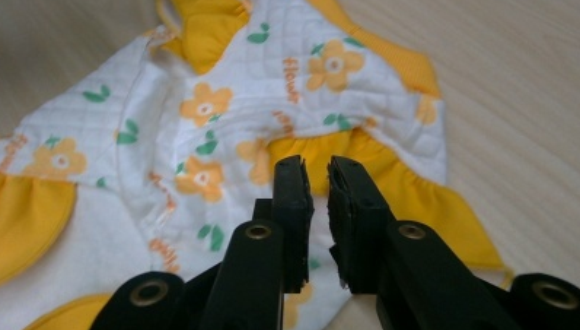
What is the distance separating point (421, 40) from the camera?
0.652 feet

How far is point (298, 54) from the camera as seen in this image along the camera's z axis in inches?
6.80

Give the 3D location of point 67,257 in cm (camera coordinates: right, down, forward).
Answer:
(-11.0, 4.6, 15.6)

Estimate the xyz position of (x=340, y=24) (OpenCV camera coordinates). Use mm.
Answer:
(28, -79, 178)

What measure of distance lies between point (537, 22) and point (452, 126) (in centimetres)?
9.7

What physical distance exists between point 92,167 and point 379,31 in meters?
0.188

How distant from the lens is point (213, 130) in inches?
6.25

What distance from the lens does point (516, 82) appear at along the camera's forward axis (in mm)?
184

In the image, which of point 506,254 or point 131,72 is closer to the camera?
point 506,254

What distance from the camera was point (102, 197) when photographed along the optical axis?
167mm

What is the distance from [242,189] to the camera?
150mm

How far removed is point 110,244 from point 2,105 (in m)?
0.127

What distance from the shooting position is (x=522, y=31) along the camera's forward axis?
197mm

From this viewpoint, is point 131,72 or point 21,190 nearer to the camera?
point 21,190

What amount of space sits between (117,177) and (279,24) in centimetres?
12.2

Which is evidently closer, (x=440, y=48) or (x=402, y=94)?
(x=402, y=94)

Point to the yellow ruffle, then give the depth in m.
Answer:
(388, 177), 0.155 m

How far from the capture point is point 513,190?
0.530 ft
